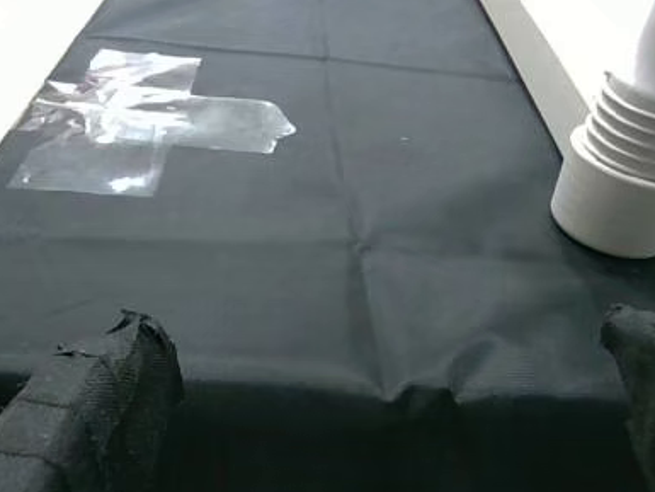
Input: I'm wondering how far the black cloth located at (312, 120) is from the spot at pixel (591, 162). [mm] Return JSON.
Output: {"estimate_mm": 143}
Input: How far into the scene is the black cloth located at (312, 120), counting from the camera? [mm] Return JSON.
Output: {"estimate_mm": 351}
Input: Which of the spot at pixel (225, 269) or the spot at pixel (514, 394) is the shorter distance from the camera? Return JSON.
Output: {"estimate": "spot at pixel (514, 394)"}
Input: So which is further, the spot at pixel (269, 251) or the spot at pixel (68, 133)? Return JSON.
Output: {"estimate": "spot at pixel (68, 133)"}
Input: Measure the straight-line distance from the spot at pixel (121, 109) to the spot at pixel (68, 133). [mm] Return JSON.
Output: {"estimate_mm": 33}
